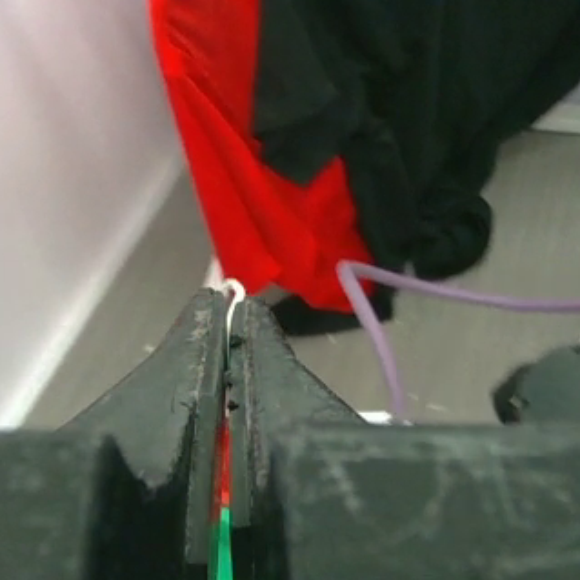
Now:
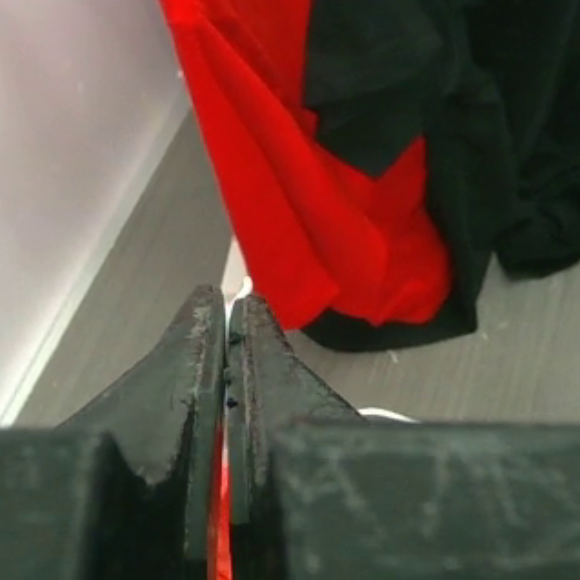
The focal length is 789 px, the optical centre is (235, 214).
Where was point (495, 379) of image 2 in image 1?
[404, 351]
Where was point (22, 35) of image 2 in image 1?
[62, 97]
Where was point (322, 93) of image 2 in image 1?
[262, 125]
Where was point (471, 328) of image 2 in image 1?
[388, 316]
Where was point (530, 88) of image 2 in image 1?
[415, 132]
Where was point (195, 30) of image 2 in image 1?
[179, 80]
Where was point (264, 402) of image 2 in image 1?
on the gripper
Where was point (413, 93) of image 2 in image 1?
[325, 129]
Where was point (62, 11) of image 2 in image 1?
[92, 81]
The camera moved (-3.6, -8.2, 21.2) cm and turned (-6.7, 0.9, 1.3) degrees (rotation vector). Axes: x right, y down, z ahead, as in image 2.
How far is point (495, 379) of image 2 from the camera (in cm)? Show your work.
Same point in image 1: (404, 351)
Lens distortion: small
With the camera's turn undone = (404, 351) rotated by (6.7, -0.9, -1.3) degrees = (391, 253)
Parallax in y = 253 − 379 = -126 px
Pixels from centre = 253 − 214 = 39 px
Depth = (focal length × move down − pixels from centre × move ahead) / parallax = (789 × (-8.2) − 39 × 21.2) / (-126) = (-6469.8 − 826.8) / (-126) = -7296.6 / (-126) = 57.9 cm
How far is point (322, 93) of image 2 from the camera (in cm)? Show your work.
Same point in image 1: (262, 125)
Lens distortion: small
With the camera's turn undone = (262, 125) rotated by (6.7, -0.9, -1.3) degrees = (247, 29)
Parallax in x = 247 − 322 = -75 px
Pixels from centre = 247 − 235 = 12 px
Depth = (focal length × move right − pixels from centre × move ahead) / parallax = (789 × (-3.6) − 12 × 21.2) / (-75) = (-2840.4 − 254.4) / (-75) = -3094.8 / (-75) = 41.3 cm
